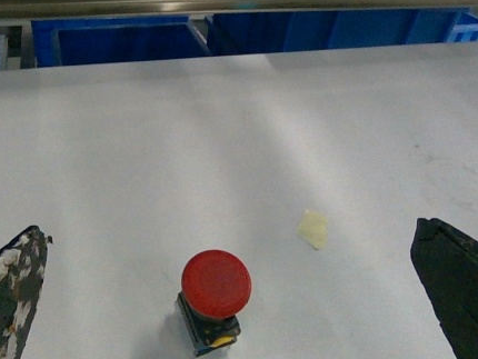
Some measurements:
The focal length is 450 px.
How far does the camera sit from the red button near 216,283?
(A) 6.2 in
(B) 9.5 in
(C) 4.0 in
B
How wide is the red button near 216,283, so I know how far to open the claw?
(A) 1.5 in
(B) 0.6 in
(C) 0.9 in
A
